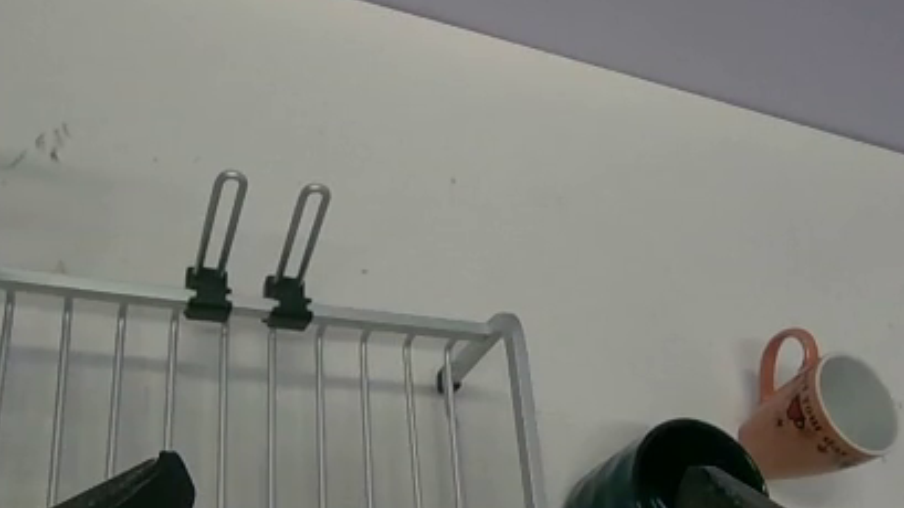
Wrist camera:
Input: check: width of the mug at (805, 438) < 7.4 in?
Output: yep
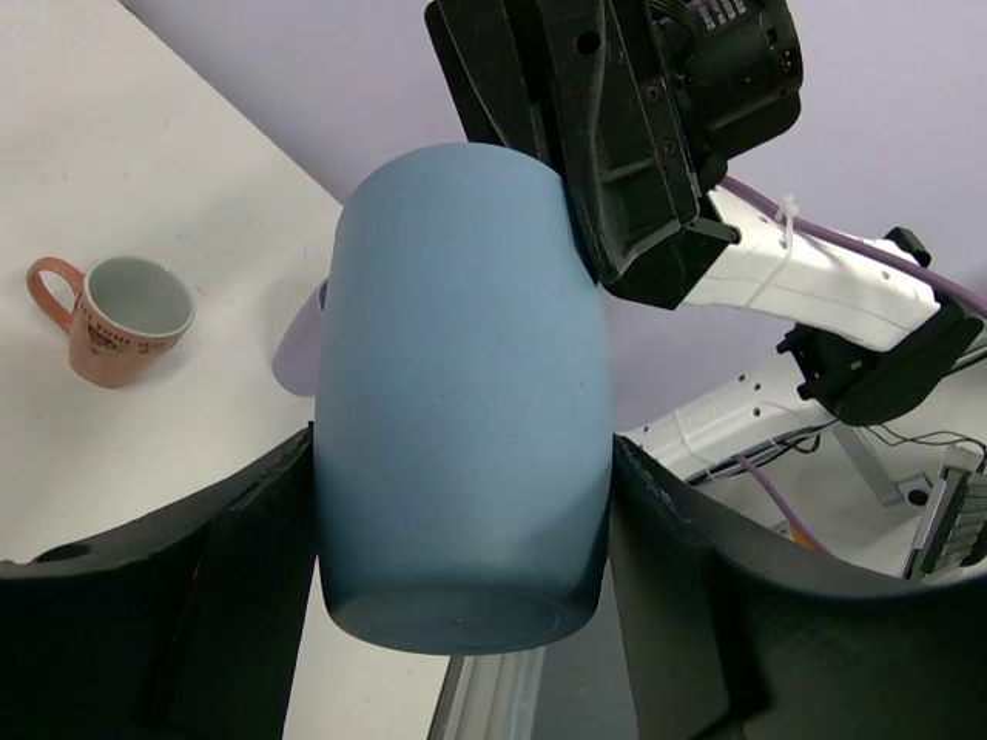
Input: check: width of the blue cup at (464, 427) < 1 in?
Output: nope
